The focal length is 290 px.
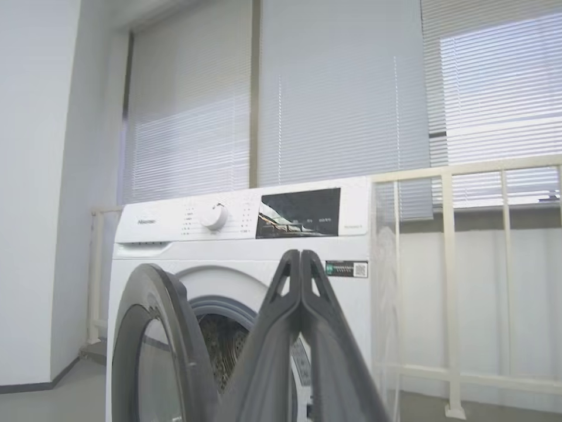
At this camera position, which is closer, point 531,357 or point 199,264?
point 199,264

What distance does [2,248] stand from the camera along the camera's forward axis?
1196 millimetres

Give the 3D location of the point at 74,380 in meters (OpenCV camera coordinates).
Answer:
(-0.964, 0.787, 1.335)

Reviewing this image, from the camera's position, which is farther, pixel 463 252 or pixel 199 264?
pixel 463 252

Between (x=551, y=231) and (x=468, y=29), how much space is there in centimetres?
74.4

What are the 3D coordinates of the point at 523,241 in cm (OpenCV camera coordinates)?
(77.2, 9.6, 87.8)

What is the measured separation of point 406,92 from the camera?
1.067 m

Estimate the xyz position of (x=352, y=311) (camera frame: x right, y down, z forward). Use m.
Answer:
(0.100, 0.142, 0.404)

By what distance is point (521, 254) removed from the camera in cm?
87.9

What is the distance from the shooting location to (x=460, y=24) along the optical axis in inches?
39.12

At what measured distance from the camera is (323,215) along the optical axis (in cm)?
44.4

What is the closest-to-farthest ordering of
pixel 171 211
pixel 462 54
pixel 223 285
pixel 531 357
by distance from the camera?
pixel 223 285 → pixel 171 211 → pixel 531 357 → pixel 462 54

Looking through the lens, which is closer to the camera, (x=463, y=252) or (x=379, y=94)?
(x=463, y=252)

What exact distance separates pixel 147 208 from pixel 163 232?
0.079 metres

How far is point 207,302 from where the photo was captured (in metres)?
0.506

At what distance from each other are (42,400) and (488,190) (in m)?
1.887

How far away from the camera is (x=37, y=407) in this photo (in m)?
1.114

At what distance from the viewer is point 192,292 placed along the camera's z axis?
0.520 meters

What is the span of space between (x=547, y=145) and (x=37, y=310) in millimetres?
2033

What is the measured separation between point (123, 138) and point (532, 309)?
6.933ft

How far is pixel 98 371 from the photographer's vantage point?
1.412 m

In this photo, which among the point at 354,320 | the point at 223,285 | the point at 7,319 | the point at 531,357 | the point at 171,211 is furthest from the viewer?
the point at 7,319

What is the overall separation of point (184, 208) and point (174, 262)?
0.104 m
